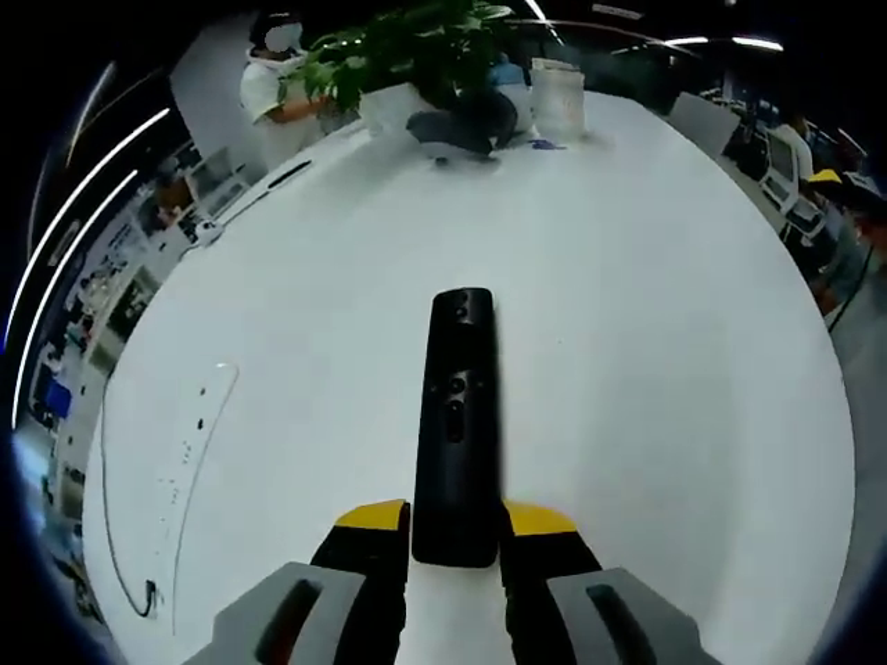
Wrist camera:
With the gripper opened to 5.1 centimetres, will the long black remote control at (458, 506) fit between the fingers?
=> yep
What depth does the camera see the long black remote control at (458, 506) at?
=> 106 millimetres
